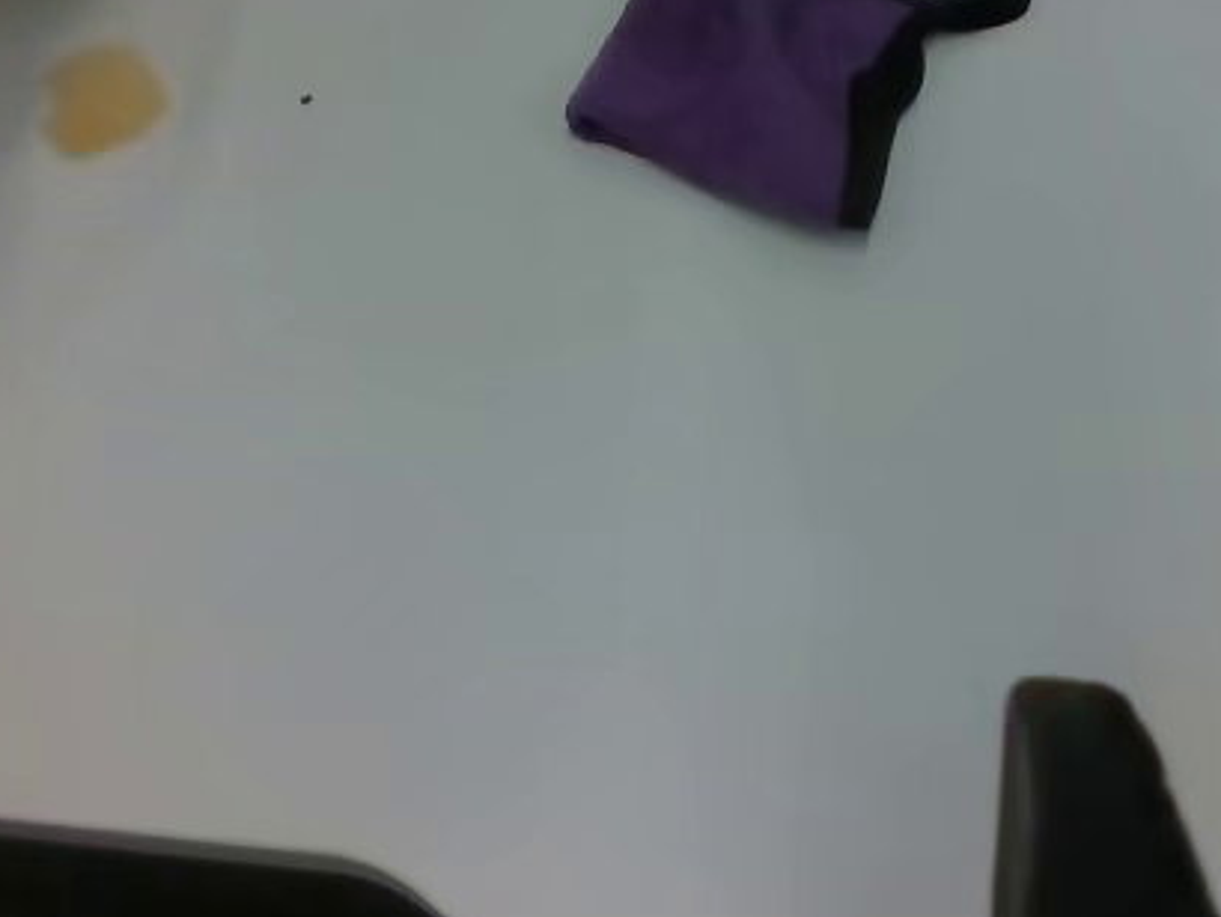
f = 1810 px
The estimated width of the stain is 0.037 metres.
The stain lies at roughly 0.597 metres from the camera.
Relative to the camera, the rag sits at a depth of 0.594 metres.
